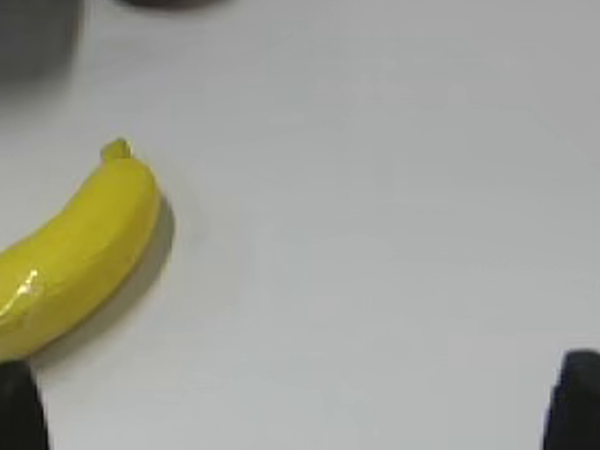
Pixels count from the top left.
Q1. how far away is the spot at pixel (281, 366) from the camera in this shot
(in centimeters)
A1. 39 cm

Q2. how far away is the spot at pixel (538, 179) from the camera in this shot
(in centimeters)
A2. 43 cm

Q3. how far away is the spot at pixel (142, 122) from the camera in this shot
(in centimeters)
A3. 47 cm

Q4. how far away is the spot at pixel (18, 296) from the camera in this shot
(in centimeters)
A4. 38 cm

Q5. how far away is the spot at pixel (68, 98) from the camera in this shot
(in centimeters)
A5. 49 cm

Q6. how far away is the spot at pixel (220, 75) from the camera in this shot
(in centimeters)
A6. 49 cm

